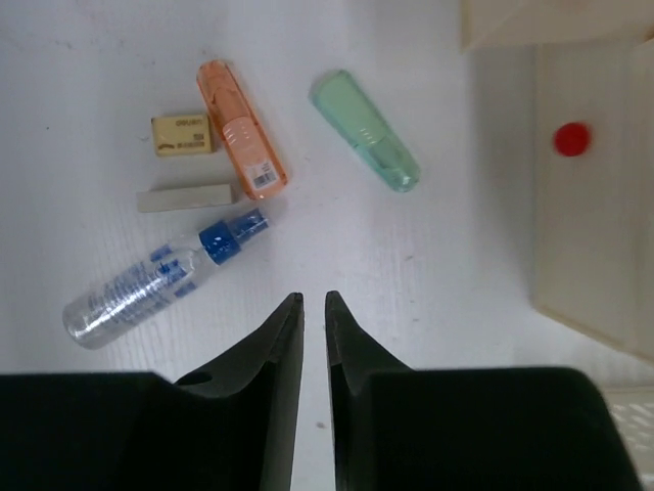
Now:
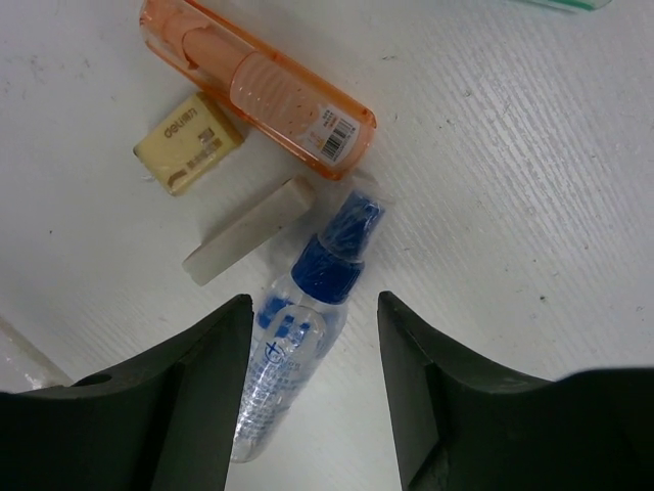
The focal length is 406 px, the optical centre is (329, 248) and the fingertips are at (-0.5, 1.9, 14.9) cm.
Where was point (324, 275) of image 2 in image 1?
[218, 240]
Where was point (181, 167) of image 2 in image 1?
[173, 143]
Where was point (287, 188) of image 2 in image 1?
[224, 187]
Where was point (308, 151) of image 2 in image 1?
[246, 176]
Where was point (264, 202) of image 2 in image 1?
[205, 187]
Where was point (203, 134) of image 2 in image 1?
[197, 135]
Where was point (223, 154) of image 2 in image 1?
[199, 152]
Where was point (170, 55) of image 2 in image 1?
[204, 90]
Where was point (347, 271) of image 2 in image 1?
[233, 246]
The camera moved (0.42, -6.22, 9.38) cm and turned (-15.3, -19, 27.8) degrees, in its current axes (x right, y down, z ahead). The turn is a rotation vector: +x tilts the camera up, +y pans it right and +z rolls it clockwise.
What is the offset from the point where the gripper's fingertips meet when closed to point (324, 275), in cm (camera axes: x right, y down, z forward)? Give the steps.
Match in image 1: (218, 240)
Lens distortion: small
Without the rotation = (218, 240) rotated by (15.3, 19, -27.8) degrees = (333, 155)
Disparity in y = 155 - 275 = -120 px
Pixels from centre = 155 - 248 = -93 px
Depth = (focal length * move down - pixels from centre * move ahead) / disparity = (406 * (-6.22) - (-93) * 9.38) / (-120) = (-2525.32 - (-872.34)) / (-120) = -1652.98 / (-120) = 13.8 cm
Right of the camera = (x - centre x) * depth / focal length = (324 - 329) * 13.8 / 406 = -0.2 cm
Down from the camera = (y - centre y) * depth / focal length = (275 - 248) * 13.8 / 406 = 0.9 cm
Offset = (right, down, depth) - fingertips = (-0.2, 0.9, 13.8) - (-0.5, 1.9, 14.9) = (0.3, -1.0, -1.1) cm
Would the fingertips close on that exact spot? maybe
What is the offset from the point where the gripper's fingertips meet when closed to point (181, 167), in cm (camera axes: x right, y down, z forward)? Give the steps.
Match in image 1: (173, 143)
Lens distortion: small
Without the rotation = (173, 143) rotated by (15.3, 19, -27.8) degrees = (248, 92)
Disparity in y = 92 - 167 = -75 px
Pixels from centre = 92 - 248 = -156 px
Depth = (focal length * move down - pixels from centre * move ahead) / disparity = (406 * (-6.22) - (-156) * 9.38) / (-75) = (-2525.32 - (-1463.28)) / (-75) = -1062.04 / (-75) = 14.2 cm
Right of the camera = (x - centre x) * depth / focal length = (181 - 329) * 14.2 / 406 = -5.2 cm
Down from the camera = (y - centre y) * depth / focal length = (167 - 248) * 14.2 / 406 = -2.8 cm
Offset = (right, down, depth) - fingertips = (-5.2, -2.8, 14.2) - (-0.5, 1.9, 14.9) = (-4.7, -4.7, -0.7) cm
Would the fingertips close on that exact spot? no
